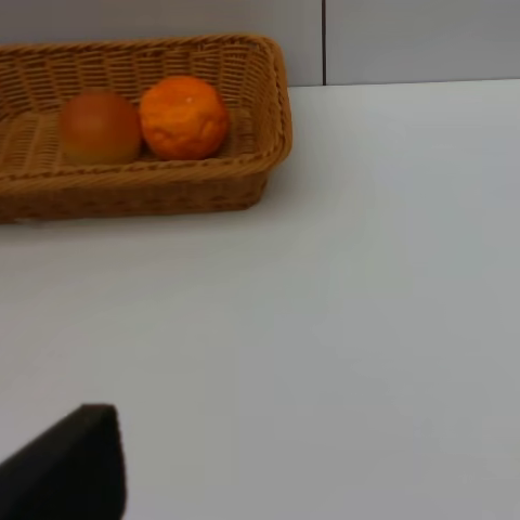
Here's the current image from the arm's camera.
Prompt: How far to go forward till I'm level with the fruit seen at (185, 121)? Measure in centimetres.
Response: roughly 42.0 cm

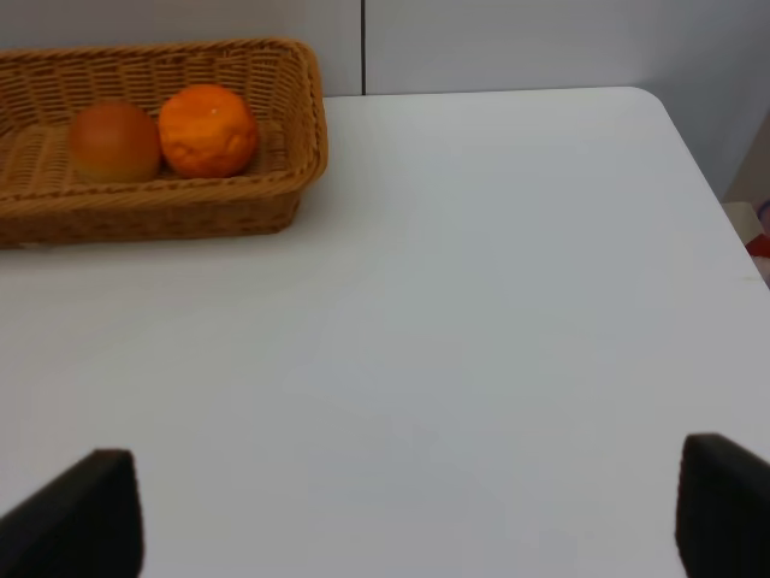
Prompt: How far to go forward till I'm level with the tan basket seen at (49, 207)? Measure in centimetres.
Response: roughly 35.0 cm

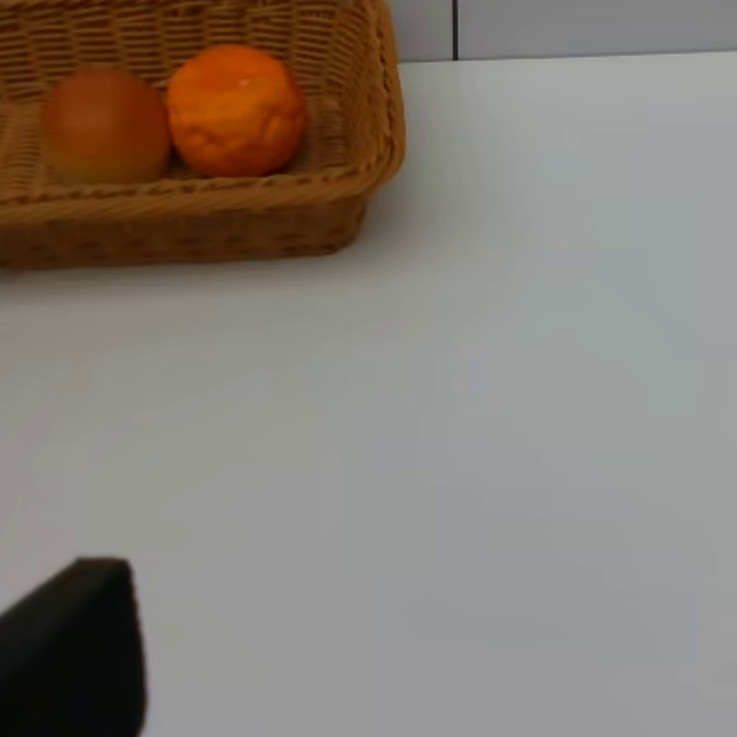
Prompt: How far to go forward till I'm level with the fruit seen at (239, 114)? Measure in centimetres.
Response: roughly 42.1 cm

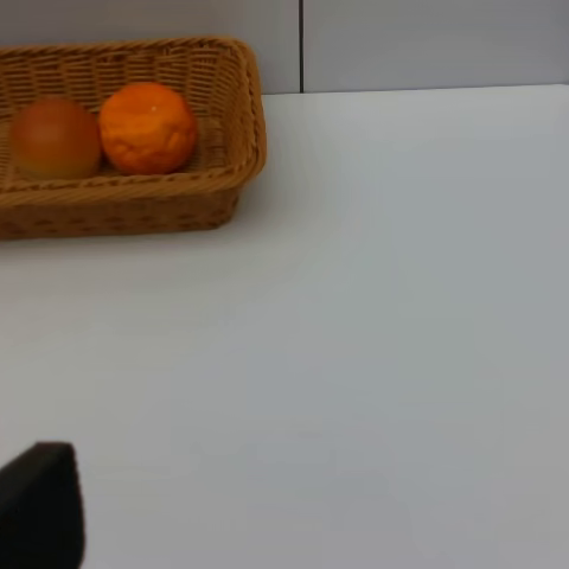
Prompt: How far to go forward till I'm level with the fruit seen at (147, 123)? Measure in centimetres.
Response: roughly 42.3 cm

